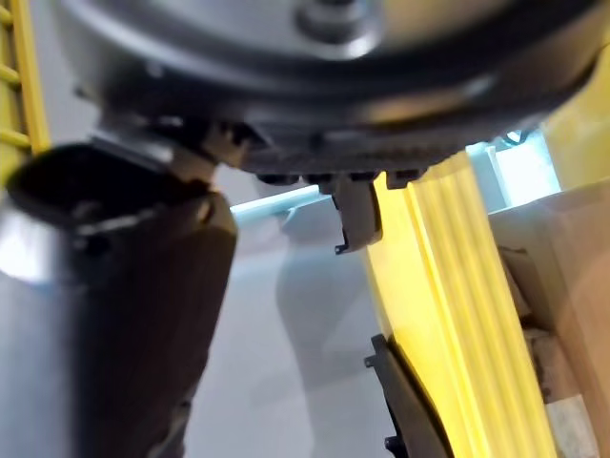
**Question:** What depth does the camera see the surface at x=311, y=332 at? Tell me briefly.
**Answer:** The depth is 71.6 cm.

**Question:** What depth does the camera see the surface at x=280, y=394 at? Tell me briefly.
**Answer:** The depth is 70.5 cm.

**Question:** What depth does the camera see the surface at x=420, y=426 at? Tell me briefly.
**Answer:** The depth is 27.4 cm.

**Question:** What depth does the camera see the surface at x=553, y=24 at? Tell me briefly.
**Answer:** The depth is 4.1 cm.

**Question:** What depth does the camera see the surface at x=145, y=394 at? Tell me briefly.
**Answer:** The depth is 6.2 cm.

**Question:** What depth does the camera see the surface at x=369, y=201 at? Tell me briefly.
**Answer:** The depth is 26.5 cm.

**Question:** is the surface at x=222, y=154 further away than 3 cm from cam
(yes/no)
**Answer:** yes

